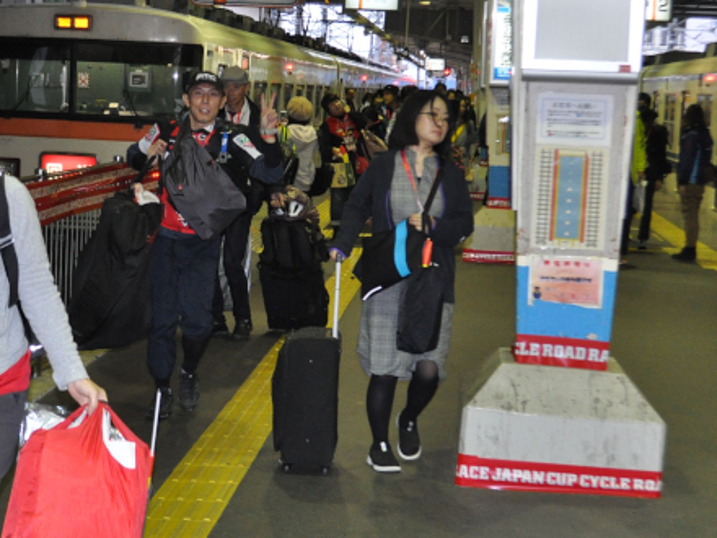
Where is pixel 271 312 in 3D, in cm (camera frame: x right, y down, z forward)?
(-60, 30, 864)

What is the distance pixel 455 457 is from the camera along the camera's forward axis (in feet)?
19.8

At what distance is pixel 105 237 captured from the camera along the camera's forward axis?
5.85 meters

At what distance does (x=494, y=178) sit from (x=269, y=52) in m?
5.07

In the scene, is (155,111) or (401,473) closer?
(401,473)

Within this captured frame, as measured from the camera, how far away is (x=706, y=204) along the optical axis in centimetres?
2120

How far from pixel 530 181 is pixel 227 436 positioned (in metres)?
1.92

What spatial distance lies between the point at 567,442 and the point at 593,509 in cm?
31

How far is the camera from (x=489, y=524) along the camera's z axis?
5078 millimetres

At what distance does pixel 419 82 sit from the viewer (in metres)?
64.3

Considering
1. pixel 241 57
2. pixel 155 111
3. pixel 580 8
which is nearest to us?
pixel 580 8

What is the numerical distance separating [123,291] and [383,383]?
131 centimetres

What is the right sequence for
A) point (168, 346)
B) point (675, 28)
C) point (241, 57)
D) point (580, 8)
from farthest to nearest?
point (675, 28) > point (241, 57) > point (168, 346) > point (580, 8)

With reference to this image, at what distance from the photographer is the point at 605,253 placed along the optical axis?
570 centimetres

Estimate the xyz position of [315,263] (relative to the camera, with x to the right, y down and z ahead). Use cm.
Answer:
(-29, -4, 854)

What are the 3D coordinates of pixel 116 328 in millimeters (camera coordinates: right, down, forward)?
(-1134, 279, 5883)

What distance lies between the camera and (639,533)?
5.04m

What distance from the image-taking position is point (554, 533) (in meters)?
5.00

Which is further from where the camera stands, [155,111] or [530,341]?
[155,111]

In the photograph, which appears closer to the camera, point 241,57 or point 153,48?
point 153,48

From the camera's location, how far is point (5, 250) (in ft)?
11.0

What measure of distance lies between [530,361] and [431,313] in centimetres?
65

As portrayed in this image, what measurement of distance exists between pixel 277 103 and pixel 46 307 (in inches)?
633
